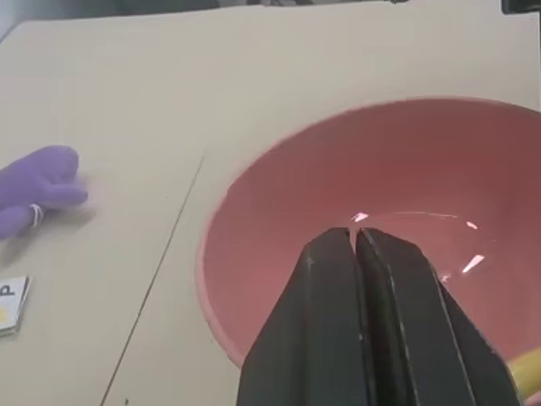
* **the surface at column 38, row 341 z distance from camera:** 433 millimeters
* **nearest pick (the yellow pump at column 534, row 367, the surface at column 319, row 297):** The surface at column 319, row 297
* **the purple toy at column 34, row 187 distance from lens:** 523 millimeters
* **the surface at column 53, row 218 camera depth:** 531 millimeters
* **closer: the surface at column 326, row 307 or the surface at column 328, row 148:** The surface at column 326, row 307
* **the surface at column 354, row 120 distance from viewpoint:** 220 millimeters
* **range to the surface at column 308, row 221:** 215 millimeters
